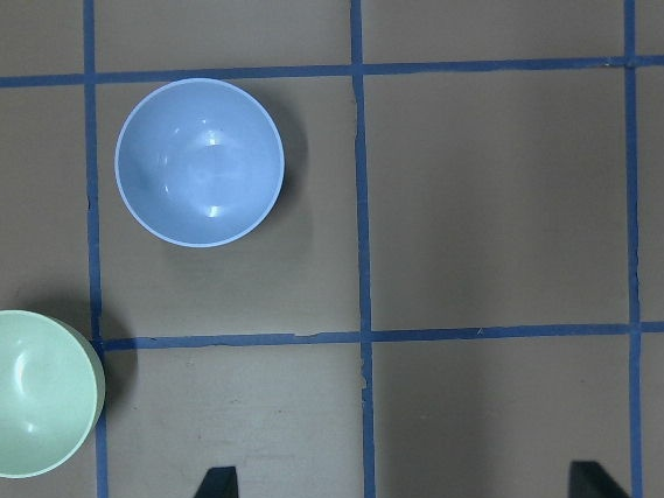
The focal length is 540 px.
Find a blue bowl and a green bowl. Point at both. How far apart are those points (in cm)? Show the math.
Blue bowl: at (198, 160), depth: about 48.0 cm
Green bowl: at (27, 394), depth: about 48.2 cm
Offset across the image: about 25.9 cm
Depth offset = 48.2 - 48.0 = 0.2 cm
Distance = sqrt(offset across the image^2 + depth offset^2) = sqrt(25.9^2 + 0.2^2) = 25.9 cm
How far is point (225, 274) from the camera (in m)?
0.49
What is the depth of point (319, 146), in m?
0.48
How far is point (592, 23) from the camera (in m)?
0.48
